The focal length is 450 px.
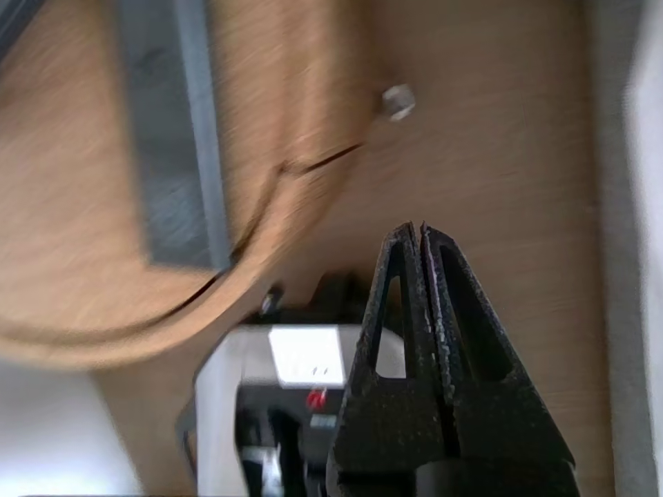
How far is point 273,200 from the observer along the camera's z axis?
0.250 m

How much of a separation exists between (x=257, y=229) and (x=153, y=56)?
10.2cm

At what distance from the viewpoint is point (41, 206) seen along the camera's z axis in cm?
29.2

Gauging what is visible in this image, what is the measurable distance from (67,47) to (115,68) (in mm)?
30

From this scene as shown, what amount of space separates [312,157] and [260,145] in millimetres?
30

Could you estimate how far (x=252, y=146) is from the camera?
0.244 metres

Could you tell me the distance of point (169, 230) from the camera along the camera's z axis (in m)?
0.264

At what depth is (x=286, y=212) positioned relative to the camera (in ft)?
0.816

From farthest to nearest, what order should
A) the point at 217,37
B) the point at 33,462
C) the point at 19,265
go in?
the point at 33,462 > the point at 19,265 > the point at 217,37

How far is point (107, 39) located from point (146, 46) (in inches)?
1.18

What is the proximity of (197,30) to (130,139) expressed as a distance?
75mm

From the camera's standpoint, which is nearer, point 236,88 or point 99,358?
point 236,88

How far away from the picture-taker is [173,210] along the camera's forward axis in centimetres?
25.9

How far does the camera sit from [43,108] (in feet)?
0.884

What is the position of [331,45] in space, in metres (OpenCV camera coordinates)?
(0.000, -0.101, 0.220)

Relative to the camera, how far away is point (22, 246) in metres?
0.305

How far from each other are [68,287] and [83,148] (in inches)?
3.74

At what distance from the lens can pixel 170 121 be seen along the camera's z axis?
0.242 metres

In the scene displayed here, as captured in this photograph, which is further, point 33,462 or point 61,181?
point 33,462

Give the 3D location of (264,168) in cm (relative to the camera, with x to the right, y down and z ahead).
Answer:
(-3.6, -4.3, 24.6)

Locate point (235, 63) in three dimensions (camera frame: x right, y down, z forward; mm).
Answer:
(-49, -95, 233)

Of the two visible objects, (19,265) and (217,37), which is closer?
(217,37)

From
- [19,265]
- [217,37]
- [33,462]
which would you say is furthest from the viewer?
[33,462]
